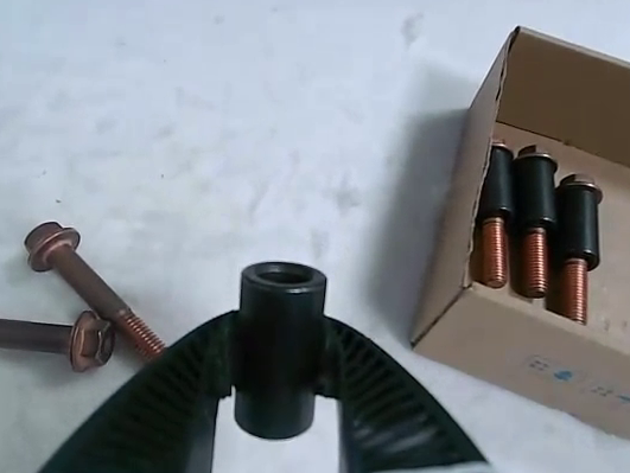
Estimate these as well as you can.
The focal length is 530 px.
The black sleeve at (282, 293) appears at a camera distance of 0.115 meters.
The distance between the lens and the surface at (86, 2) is 0.290 meters.
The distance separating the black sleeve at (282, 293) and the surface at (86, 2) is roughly 0.251 meters.
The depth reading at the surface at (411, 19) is 0.322 meters.
